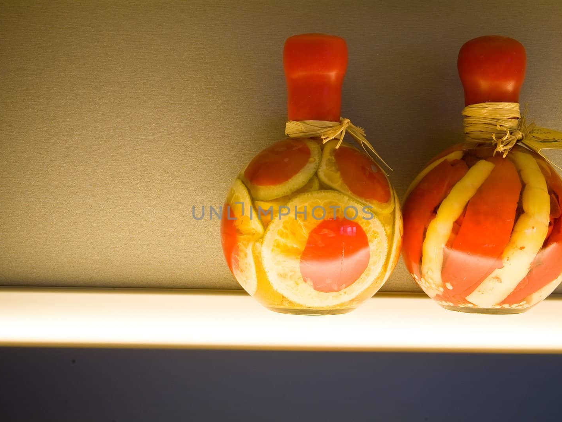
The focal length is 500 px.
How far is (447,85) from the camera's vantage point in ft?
2.31

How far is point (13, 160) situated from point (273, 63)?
40 cm

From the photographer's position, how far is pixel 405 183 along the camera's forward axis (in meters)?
0.71

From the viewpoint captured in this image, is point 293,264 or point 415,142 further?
point 415,142

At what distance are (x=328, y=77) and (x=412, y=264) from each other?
23cm

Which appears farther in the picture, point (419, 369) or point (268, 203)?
point (419, 369)

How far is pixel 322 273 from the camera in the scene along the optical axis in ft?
1.68

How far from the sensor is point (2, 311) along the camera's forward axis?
0.65 meters

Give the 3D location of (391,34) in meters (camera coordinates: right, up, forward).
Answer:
(0.16, 0.25, 0.70)

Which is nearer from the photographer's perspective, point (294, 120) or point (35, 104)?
point (294, 120)

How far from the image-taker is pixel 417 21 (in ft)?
2.30

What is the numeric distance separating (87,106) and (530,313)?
26.7 inches

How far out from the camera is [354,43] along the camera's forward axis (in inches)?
27.6

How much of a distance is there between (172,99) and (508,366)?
0.58 m

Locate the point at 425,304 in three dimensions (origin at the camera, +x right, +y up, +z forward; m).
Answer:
(0.20, -0.13, 0.69)

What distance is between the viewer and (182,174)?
0.71 m

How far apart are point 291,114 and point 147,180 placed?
0.25 metres

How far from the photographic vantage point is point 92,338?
62cm

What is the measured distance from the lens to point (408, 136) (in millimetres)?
707

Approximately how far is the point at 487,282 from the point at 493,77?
0.77ft

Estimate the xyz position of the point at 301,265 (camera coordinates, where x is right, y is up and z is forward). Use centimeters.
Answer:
(2, -6, 51)
